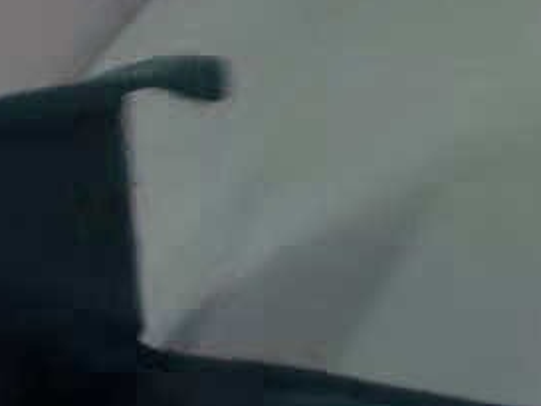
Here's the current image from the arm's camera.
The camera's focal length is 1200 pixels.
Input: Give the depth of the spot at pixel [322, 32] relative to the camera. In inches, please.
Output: About 29.4in from the camera.
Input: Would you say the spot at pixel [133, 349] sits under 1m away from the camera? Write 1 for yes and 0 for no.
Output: 1
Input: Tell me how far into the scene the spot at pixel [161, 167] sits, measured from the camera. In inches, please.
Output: Approximately 29.5in.
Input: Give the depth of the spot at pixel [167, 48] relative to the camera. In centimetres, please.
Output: About 91.7cm.
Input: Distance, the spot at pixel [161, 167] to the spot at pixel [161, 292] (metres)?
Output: I'd say 0.143m.
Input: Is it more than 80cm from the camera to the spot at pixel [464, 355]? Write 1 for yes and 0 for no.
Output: 0
